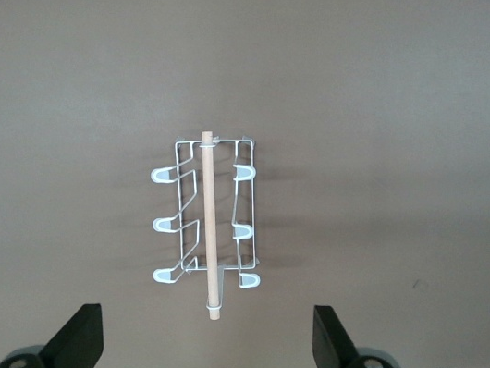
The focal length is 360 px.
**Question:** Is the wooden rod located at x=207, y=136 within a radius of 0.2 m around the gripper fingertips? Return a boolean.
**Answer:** false

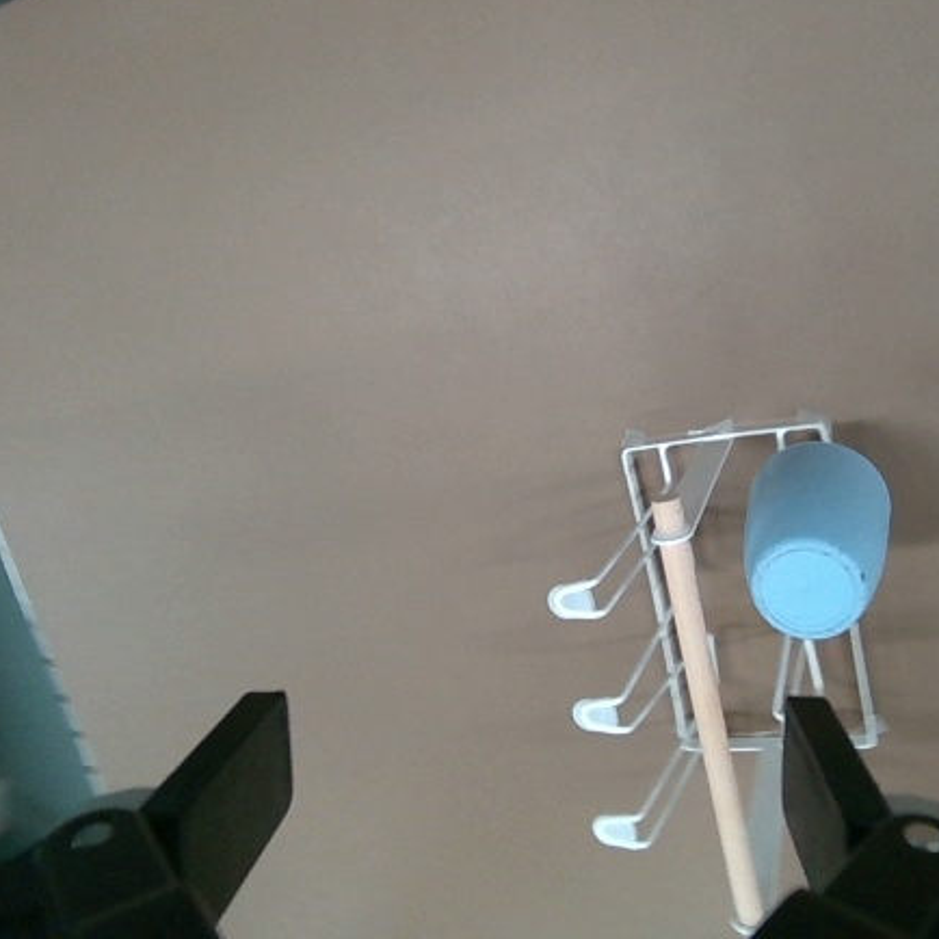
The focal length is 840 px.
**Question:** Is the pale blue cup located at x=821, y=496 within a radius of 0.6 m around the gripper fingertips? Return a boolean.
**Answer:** true

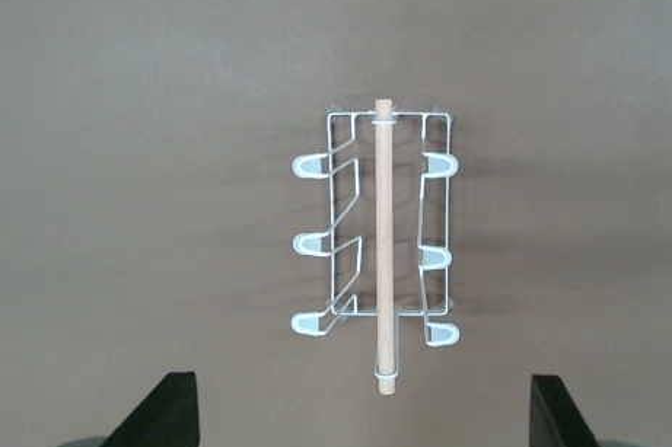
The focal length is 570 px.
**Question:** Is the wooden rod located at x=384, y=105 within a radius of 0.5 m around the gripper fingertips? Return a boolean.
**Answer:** true

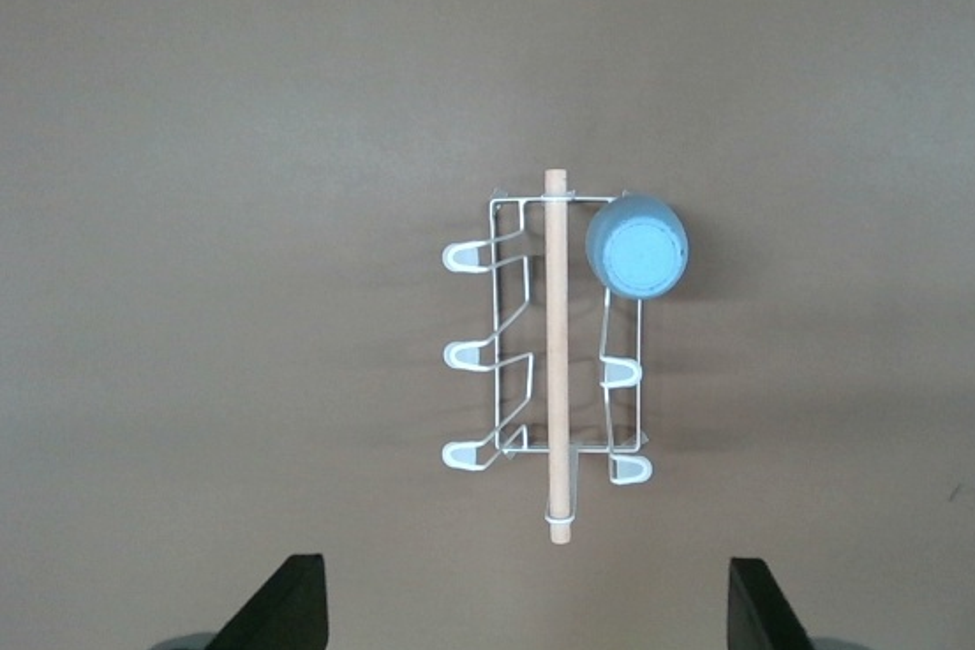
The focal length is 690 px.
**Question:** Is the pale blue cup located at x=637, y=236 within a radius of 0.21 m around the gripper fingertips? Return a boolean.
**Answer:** false

